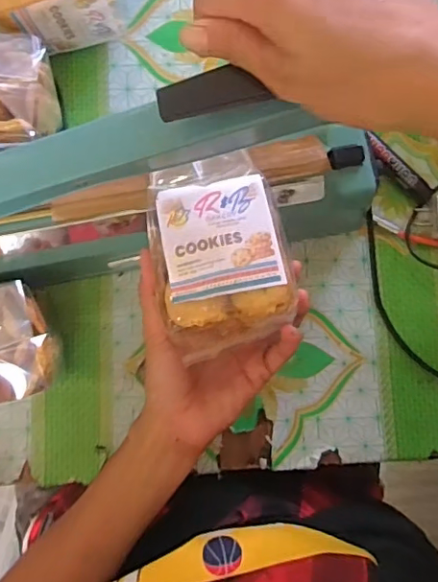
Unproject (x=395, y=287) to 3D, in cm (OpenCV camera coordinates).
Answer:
(15.5, -0.4, 47.8)

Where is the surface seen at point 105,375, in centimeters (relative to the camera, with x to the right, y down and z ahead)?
(-9.5, 7.0, 45.9)

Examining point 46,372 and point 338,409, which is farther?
point 338,409

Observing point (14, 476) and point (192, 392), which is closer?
point (192, 392)

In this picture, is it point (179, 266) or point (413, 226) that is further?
point (413, 226)

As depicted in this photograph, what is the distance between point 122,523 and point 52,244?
220 mm

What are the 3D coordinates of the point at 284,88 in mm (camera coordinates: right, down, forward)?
(27, -85, 222)

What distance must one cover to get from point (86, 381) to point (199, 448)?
126mm

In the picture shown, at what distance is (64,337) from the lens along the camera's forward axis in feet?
1.533

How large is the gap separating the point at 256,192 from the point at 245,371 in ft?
0.432

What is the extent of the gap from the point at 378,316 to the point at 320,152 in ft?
0.521

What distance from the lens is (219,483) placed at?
474 mm

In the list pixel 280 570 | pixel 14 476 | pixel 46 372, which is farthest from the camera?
pixel 14 476

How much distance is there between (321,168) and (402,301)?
0.155m

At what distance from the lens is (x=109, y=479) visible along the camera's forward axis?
38.8 centimetres

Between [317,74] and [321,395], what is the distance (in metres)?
0.310

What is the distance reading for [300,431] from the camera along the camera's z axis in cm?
46.0

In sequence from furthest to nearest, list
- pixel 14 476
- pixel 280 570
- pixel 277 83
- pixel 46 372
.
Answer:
pixel 14 476 → pixel 46 372 → pixel 280 570 → pixel 277 83

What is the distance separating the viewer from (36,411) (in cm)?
45.2

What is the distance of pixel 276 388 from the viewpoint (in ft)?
1.521

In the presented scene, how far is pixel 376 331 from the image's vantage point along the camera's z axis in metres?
0.468

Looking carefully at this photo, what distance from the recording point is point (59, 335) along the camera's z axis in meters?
0.468

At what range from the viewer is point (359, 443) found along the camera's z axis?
0.461 meters
